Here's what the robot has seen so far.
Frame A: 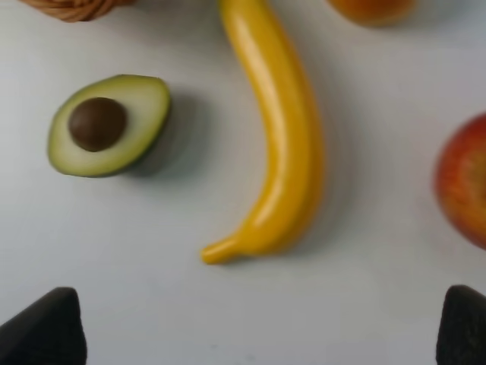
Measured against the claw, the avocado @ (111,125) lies left.
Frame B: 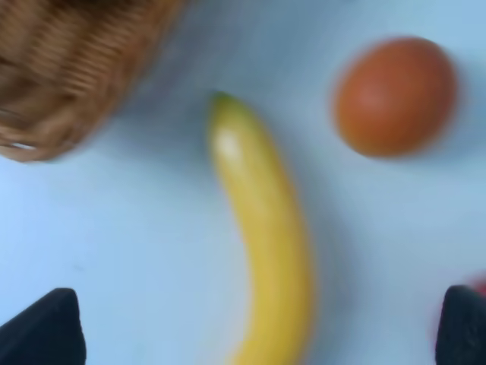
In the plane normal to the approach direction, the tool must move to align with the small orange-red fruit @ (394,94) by 68 millimeters right and 30 millimeters up.
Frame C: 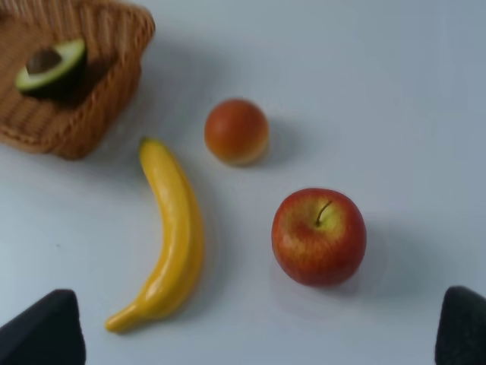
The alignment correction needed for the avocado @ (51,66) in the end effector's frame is 199 millimeters left and 6 millimeters up.
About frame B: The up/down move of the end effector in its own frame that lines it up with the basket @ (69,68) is 34 millimeters up.
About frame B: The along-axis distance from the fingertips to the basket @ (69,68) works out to 177 millimeters.
